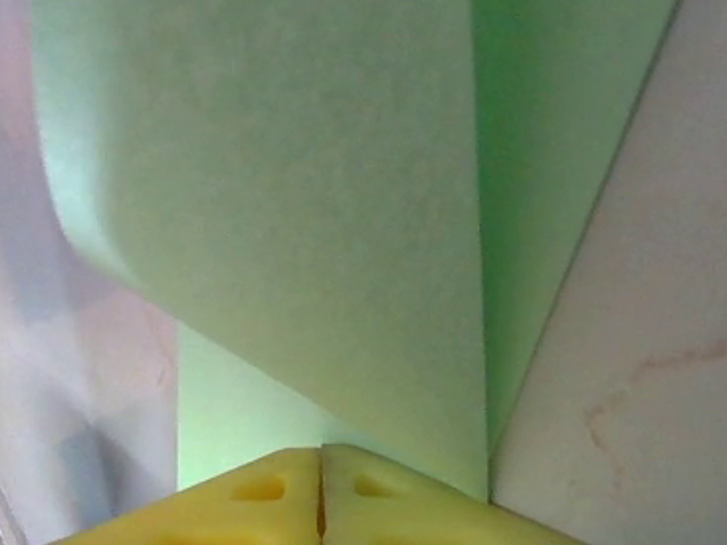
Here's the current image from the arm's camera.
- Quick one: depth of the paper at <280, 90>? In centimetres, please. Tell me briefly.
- Close to 6.7 centimeters.
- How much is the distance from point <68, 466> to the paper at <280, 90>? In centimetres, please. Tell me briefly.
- Somewhere around 17.7 centimeters.
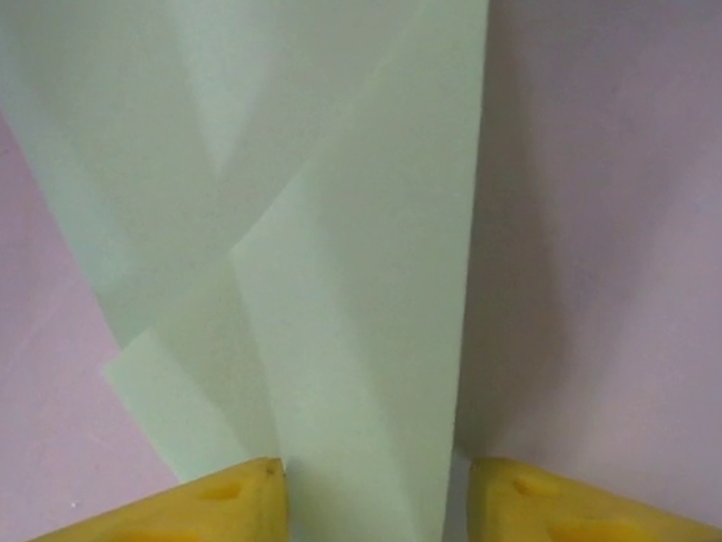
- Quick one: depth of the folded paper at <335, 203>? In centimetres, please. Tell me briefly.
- Close to 10.7 centimeters.
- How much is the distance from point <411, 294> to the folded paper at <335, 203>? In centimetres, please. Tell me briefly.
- Somewhere around 2.1 centimeters.
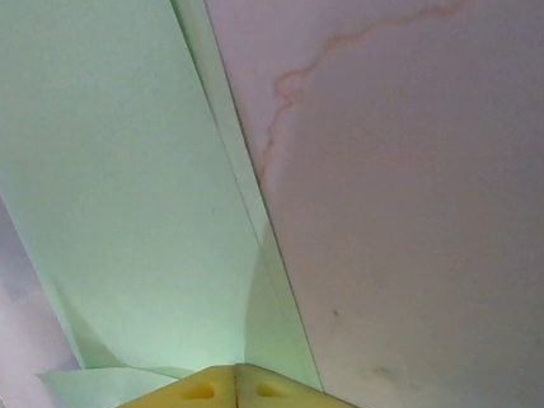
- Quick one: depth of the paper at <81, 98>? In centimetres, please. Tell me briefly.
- Close to 9.3 centimeters.
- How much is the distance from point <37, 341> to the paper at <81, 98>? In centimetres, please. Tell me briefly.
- Somewhere around 13.1 centimeters.
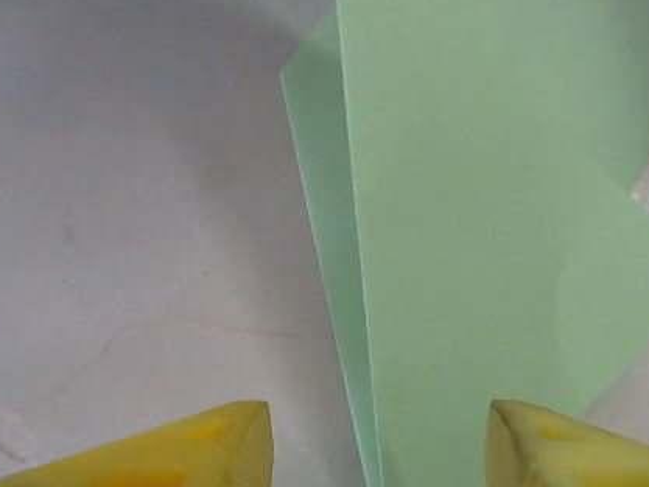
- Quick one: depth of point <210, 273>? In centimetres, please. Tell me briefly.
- Close to 15.4 centimeters.
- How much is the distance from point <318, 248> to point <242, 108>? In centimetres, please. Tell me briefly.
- Somewhere around 4.7 centimeters.
